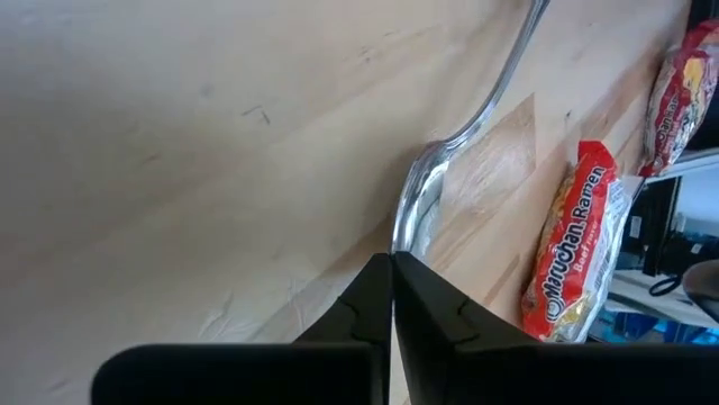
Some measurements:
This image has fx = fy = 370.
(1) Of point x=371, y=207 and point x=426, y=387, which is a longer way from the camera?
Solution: point x=371, y=207
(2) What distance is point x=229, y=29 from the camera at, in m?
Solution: around 0.077 meters
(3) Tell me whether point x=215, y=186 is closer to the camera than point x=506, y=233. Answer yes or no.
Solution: yes
